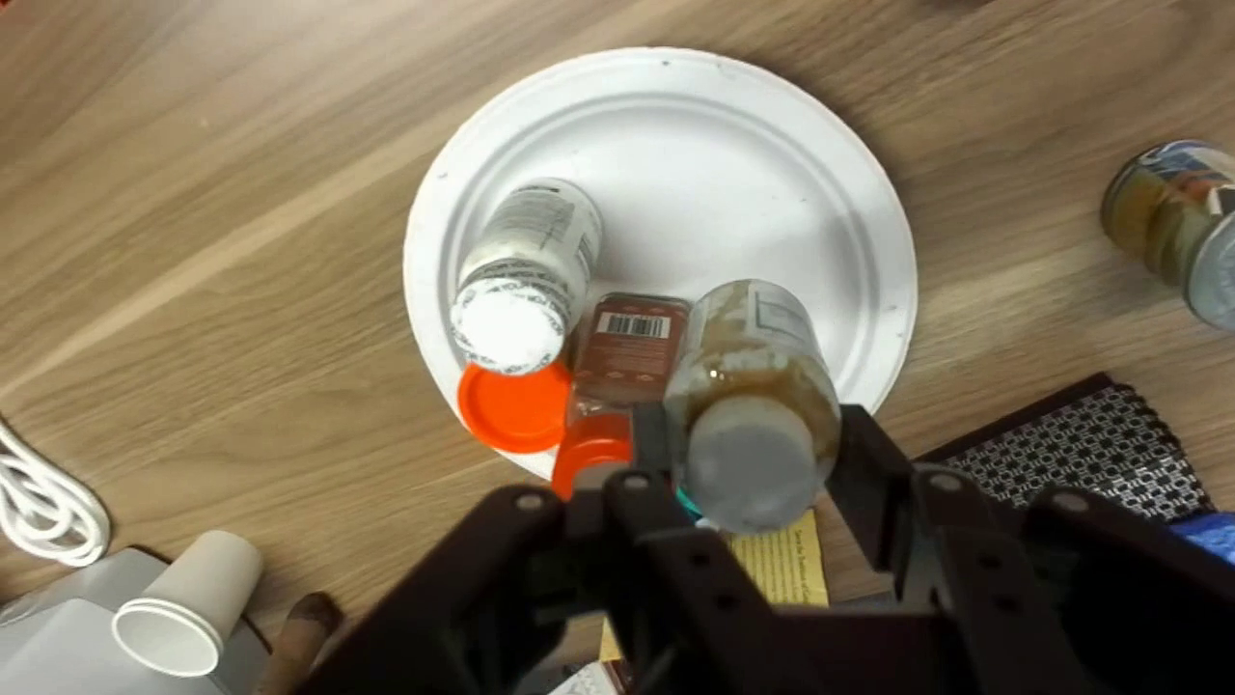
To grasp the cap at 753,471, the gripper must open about 2.8 centimeters.
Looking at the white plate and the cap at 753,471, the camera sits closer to the cap.
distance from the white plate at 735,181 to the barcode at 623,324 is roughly 7.4 centimeters
